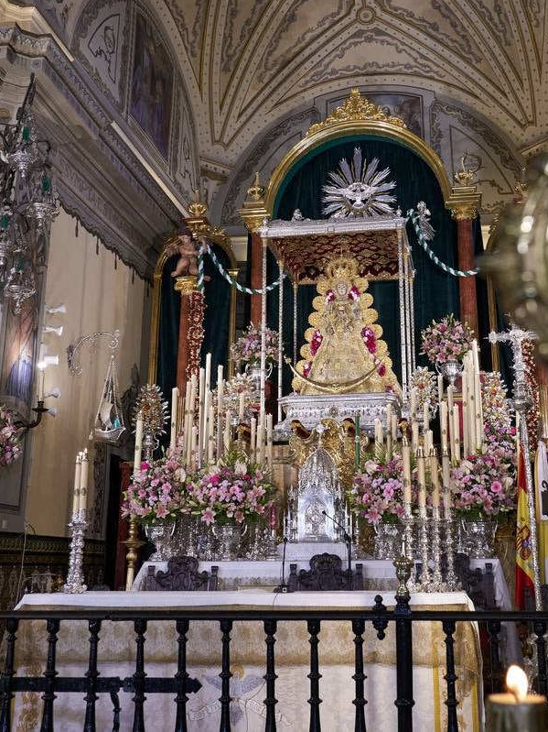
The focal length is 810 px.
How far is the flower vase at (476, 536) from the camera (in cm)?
610.5
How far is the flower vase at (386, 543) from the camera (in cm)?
607.8
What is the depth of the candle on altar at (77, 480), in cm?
476.2
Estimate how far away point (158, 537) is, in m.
5.895
